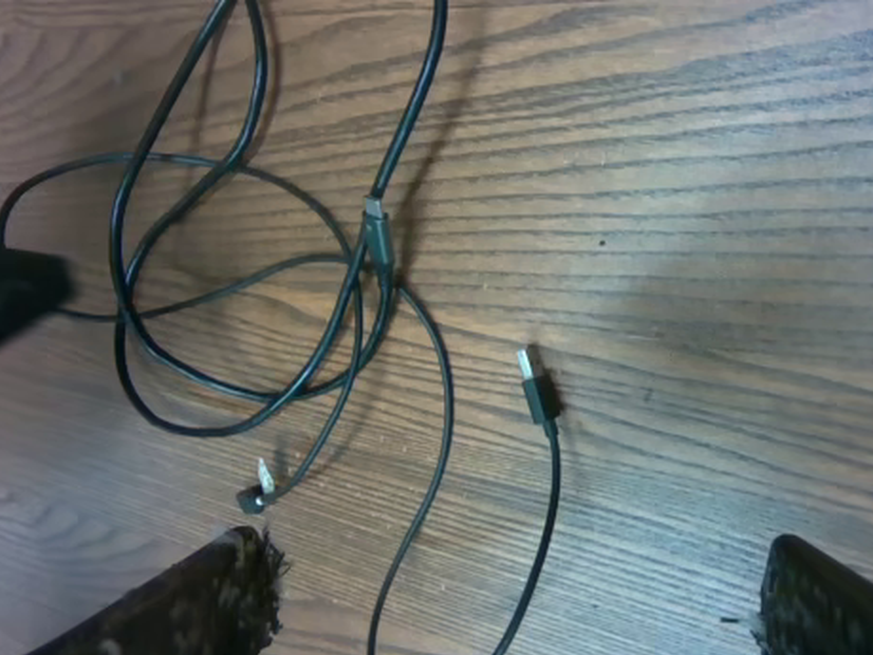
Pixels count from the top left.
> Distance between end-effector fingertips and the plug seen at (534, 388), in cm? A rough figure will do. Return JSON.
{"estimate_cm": 15}
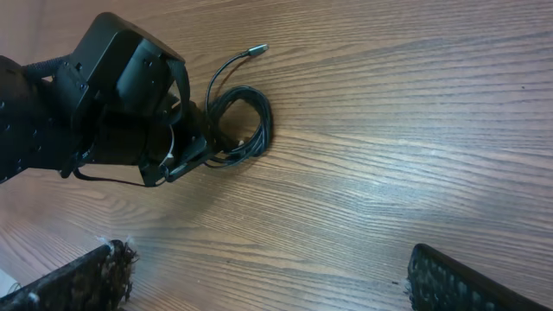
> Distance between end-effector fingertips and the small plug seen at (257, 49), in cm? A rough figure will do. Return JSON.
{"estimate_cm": 38}
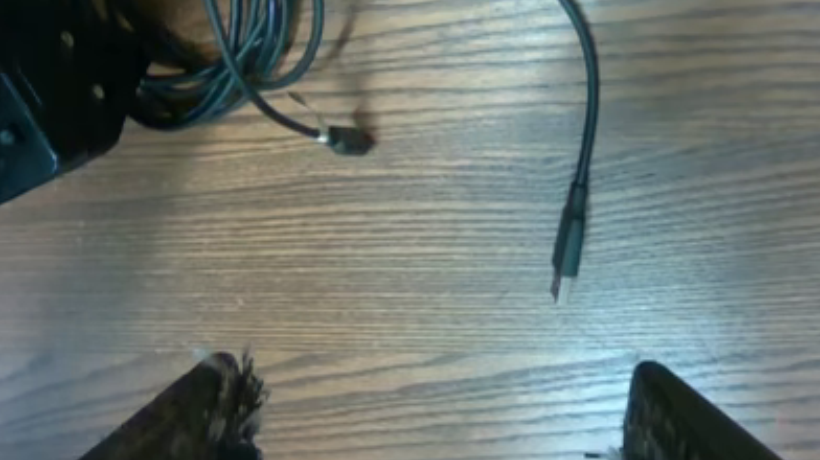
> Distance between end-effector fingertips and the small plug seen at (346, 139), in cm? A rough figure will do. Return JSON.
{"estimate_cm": 21}
